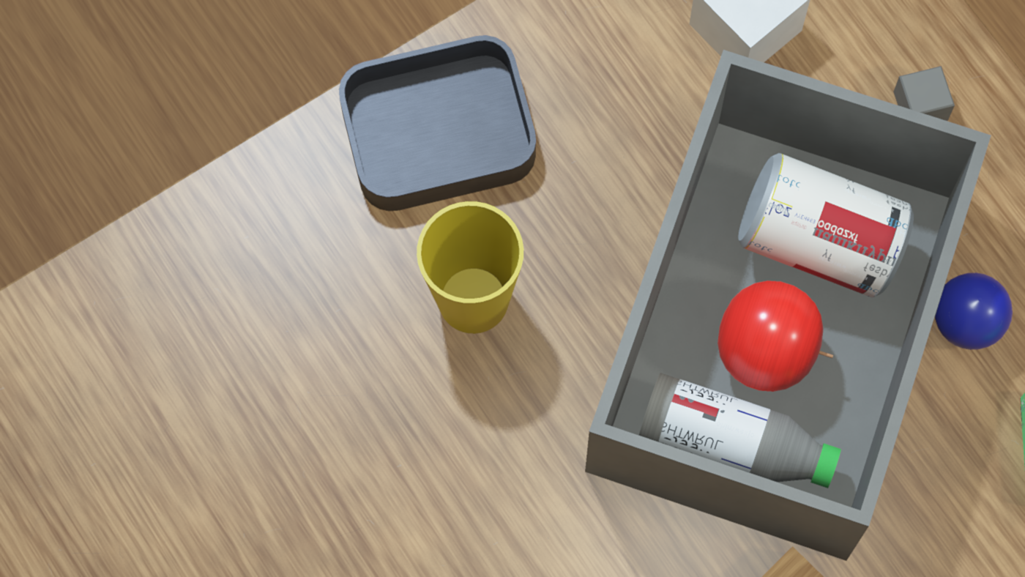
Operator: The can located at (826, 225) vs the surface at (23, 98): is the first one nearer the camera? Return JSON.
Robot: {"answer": true}
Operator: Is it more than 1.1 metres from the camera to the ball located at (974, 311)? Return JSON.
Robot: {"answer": true}
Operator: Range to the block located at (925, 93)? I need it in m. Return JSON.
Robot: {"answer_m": 1.83}
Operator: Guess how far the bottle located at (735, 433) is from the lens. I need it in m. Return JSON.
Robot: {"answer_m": 1.73}
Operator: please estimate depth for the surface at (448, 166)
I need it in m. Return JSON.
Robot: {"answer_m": 1.85}
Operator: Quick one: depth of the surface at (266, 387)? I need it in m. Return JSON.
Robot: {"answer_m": 1.80}
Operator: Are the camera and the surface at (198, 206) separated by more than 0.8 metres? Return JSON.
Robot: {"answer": true}
